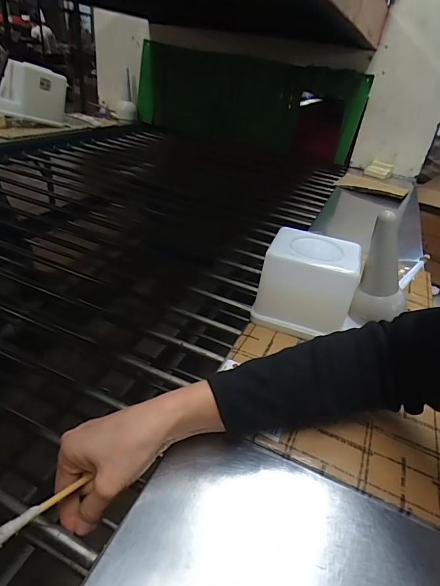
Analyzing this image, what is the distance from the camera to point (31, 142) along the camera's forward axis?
1202 millimetres

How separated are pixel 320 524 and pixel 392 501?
0.224ft

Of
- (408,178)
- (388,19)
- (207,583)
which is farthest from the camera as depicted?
(408,178)

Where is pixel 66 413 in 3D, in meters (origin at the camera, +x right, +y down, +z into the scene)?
(-0.485, 0.383, 1.175)

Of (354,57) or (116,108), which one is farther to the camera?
(116,108)

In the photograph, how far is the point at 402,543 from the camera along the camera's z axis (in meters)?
0.280

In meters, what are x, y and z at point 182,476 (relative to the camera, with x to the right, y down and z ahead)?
(-0.031, 0.151, 0.304)

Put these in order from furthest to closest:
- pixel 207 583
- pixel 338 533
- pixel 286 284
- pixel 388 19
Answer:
pixel 388 19 → pixel 286 284 → pixel 338 533 → pixel 207 583

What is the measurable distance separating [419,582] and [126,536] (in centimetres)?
20.7

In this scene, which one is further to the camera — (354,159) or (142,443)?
(354,159)

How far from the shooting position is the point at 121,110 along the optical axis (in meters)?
1.741

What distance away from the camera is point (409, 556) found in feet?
0.894

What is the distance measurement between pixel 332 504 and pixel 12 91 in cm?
153.5

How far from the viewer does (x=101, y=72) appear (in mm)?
1715

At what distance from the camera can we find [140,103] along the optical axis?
1.940 metres

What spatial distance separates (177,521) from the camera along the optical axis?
0.900ft

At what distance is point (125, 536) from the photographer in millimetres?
261

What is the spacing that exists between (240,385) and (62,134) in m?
1.314

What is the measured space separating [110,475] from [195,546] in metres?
0.079

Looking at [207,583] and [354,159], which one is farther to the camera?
[354,159]

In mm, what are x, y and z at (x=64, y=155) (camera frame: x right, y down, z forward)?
(-531, -472, 1268)

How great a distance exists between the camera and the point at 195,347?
19.73 inches

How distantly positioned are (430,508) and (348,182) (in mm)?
1026
